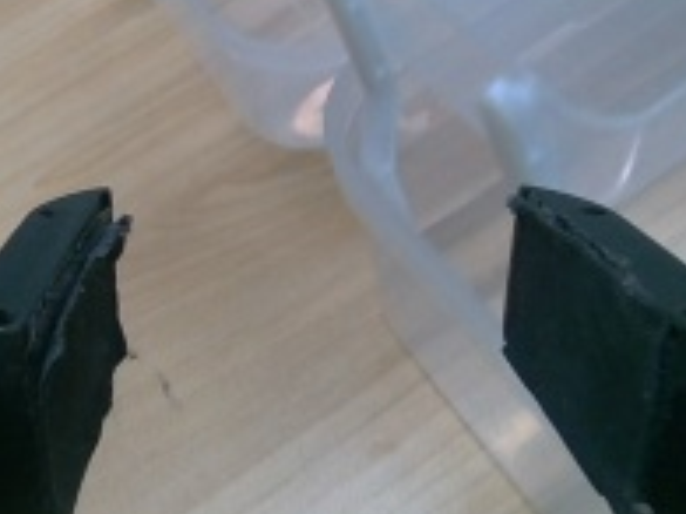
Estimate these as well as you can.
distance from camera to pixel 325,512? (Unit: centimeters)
25.1 cm.
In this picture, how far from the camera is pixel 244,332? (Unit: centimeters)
Depth: 28.4 cm.
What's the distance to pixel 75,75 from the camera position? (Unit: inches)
I'd estimate 14.0 in.
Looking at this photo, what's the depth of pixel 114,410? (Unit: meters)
The camera is 0.275 m from pixel 114,410.
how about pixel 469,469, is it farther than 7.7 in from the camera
yes
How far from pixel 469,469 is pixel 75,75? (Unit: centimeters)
About 25.2 cm.
